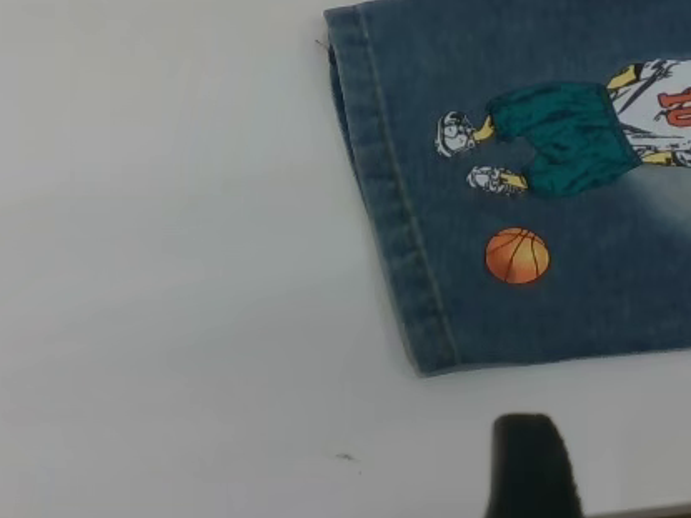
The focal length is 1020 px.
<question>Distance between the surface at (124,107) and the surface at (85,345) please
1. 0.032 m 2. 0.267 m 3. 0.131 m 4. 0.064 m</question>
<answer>3</answer>
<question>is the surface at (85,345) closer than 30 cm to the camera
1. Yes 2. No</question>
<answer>2</answer>
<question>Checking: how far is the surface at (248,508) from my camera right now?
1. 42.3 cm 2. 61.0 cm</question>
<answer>1</answer>
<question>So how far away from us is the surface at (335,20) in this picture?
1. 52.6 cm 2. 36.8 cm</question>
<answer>1</answer>
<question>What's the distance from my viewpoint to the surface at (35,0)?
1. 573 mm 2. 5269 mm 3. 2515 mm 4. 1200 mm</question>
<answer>1</answer>
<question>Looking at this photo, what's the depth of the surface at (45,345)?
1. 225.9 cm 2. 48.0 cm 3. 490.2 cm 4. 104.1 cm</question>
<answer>2</answer>
